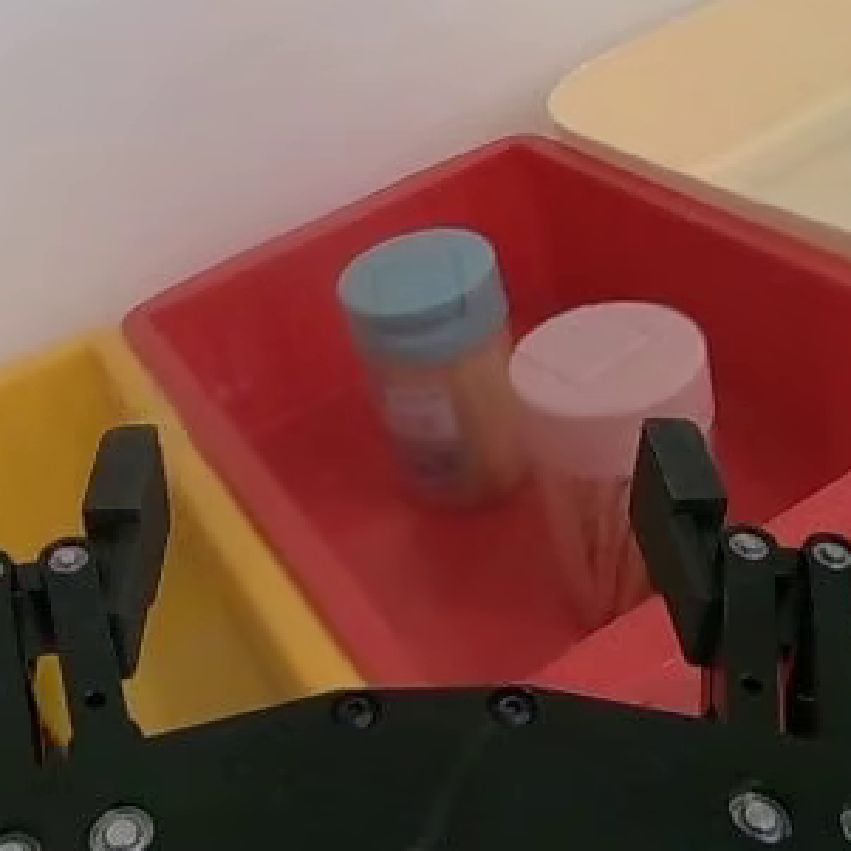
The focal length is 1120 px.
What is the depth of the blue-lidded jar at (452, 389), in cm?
36.0
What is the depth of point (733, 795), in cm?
10.3
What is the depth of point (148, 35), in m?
0.418
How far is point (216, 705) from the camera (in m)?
0.325
